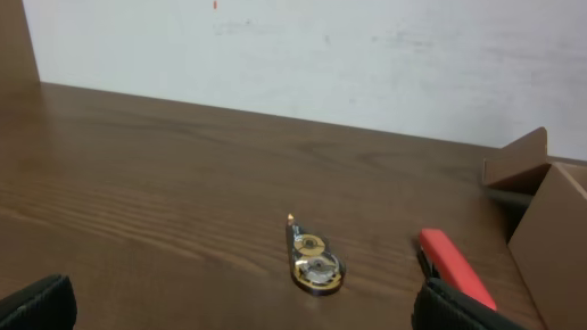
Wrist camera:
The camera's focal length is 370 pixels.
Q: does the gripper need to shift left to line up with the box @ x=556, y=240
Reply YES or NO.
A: NO.
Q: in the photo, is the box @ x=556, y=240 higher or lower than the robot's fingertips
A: In the photo, the box @ x=556, y=240 appears higher than the robot's fingertips.
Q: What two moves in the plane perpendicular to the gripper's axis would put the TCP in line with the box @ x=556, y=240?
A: Move 10.2 in right and 4.5 in down.
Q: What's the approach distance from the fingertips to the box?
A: Around 6.9 in forward.
